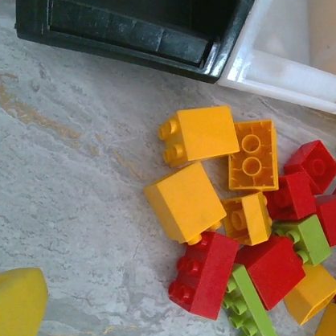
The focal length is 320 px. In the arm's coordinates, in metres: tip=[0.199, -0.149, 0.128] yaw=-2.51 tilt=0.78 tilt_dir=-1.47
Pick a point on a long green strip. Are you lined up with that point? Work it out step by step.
Long green strip: pixel (252, 312)
Going straight down, the gripper lands at: (119, 258)
Error right in the picture ~ 0.077 m
Error up in the picture ~ -0.032 m
Picture right, in the arm's axes = (cos(yaw), sin(yaw)) = (cos(-2.51), sin(-2.51)) = (-0.807, -0.590)
Picture up, in the arm's axes = (-sin(yaw), cos(yaw)) = (0.590, -0.807)
Move = error right * picture right + error up * picture up = 0.077 * (-0.807, -0.590) + (-0.032) * (0.590, -0.807) = (-0.081, -0.020) m
New position = tip + move = (0.199, -0.149) + (-0.081, -0.020) = (0.118, -0.169) m
Distance to move = sqrt((-0.081)**2 + (-0.020)**2) = 0.083 m
Lined up (within 0.02 m)? 0.083 >= 0.02, so no
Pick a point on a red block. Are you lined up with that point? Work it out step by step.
Red block: pixel (202, 273)
Going straight down, the gripper lands at: (119, 258)
Error right in the picture ~ 0.043 m
Error up in the picture ~ -0.008 m
Picture right, in the arm's axes = (cos(yaw), sin(yaw)) = (cos(-2.51), sin(-2.51)) = (-0.807, -0.590)
Picture up, in the arm's axes = (-sin(yaw), cos(yaw)) = (0.590, -0.807)
Move = error right * picture right + error up * picture up = 0.043 * (-0.807, -0.590) + (-0.008) * (0.590, -0.807) = (-0.039, -0.019) m
New position = tip + move = (0.199, -0.149) + (-0.039, -0.019) = (0.160, -0.168) m
Distance to move = sqrt((-0.039)**2 + (-0.019)**2) = 0.043 m
Lined up (within 0.02 m)? 0.043 >= 0.02, so no
